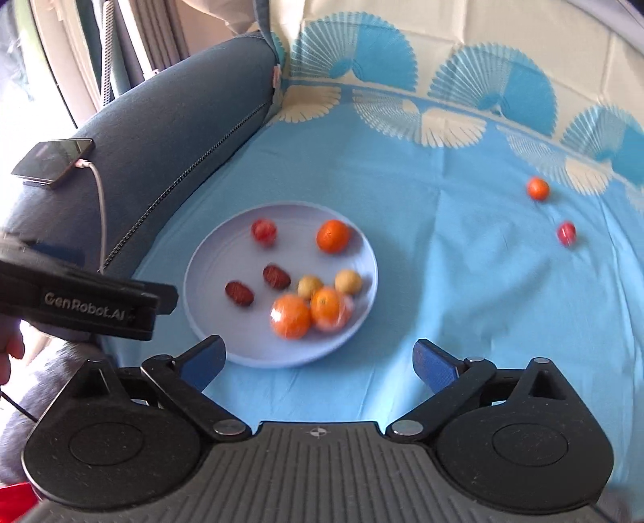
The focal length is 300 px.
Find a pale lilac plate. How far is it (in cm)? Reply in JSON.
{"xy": [217, 257], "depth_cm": 32.5}
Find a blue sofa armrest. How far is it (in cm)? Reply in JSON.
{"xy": [181, 120], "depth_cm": 36.1}
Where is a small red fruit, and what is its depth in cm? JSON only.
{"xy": [566, 233], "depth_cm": 30.3}
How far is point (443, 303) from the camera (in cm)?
28.5
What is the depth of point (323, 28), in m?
0.45
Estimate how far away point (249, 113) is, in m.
0.50
